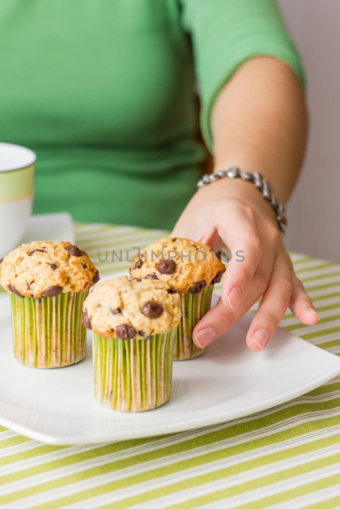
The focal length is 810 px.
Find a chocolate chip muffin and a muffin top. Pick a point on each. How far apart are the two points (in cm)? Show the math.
Chocolate chip muffin: pixel (132, 342), depth: about 46.9 cm
Muffin top: pixel (131, 308), depth: about 47.0 cm
Gap across the image: about 1.9 cm
Depth gap = 47.0 - 46.9 = 0.1 cm
Distance = sqrt(gap across the image^2 + depth gap^2) = sqrt(1.9^2 + 0.1^2) = 1.9 cm
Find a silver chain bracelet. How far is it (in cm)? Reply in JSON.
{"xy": [257, 183], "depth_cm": 64.4}
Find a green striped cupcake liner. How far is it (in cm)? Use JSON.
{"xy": [133, 371], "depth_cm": 47.4}
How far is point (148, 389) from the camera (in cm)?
47.0
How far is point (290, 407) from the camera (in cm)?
48.6
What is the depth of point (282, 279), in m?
0.562
